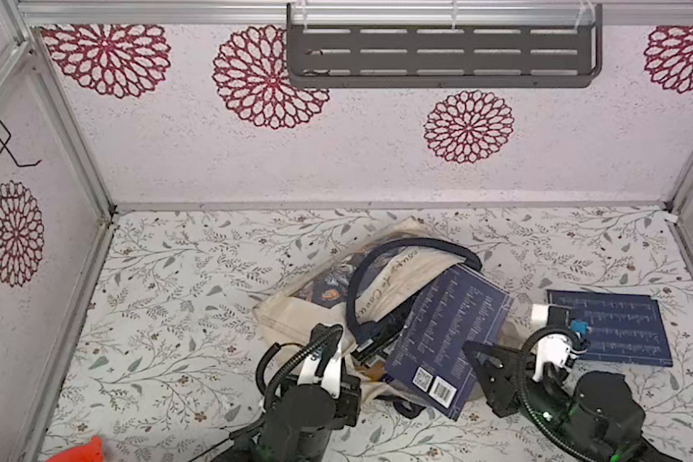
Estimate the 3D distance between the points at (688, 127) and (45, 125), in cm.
117.9
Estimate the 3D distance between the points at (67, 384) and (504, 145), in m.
0.888
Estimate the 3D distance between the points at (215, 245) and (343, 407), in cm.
54.5
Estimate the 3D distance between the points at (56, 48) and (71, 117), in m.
0.128
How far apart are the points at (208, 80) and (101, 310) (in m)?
0.454
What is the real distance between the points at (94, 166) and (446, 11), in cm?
73.0
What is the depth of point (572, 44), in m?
0.951
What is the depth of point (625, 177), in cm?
124.3
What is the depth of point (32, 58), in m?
0.969
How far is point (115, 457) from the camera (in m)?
0.908
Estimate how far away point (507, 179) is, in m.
1.226
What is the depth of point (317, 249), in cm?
117.1
